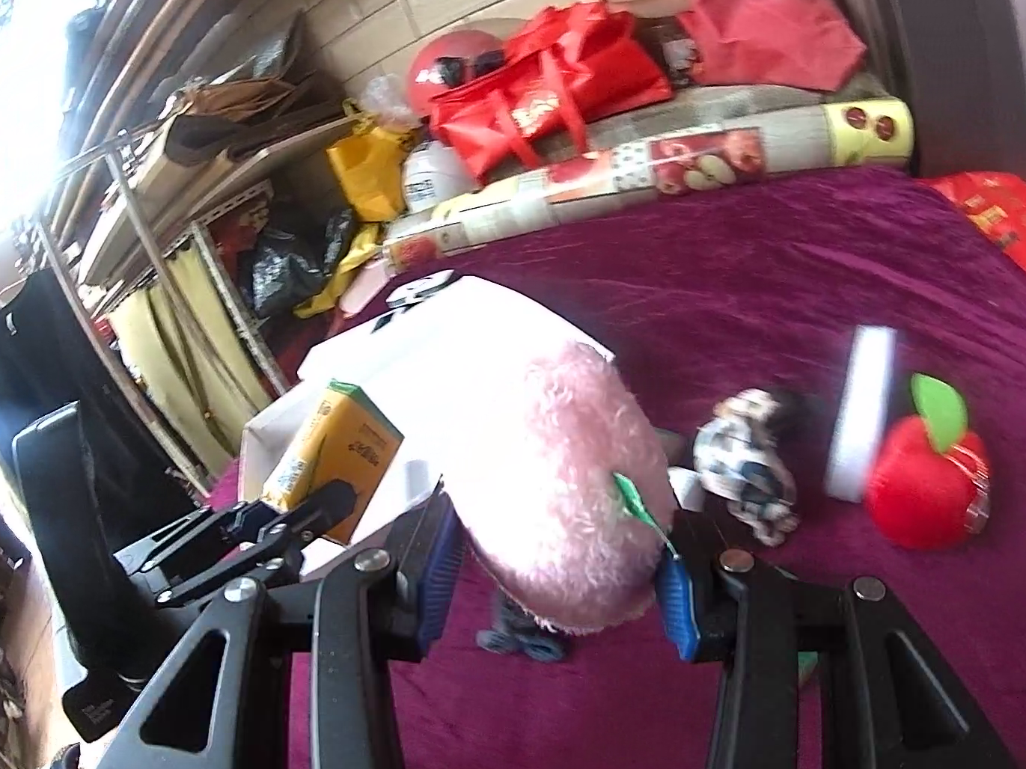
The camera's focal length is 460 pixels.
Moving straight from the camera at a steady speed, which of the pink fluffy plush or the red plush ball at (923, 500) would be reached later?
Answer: The red plush ball.
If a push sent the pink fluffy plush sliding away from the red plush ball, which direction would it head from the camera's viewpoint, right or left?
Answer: Left.
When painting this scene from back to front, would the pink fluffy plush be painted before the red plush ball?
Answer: No.
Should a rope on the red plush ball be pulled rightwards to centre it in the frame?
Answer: No.
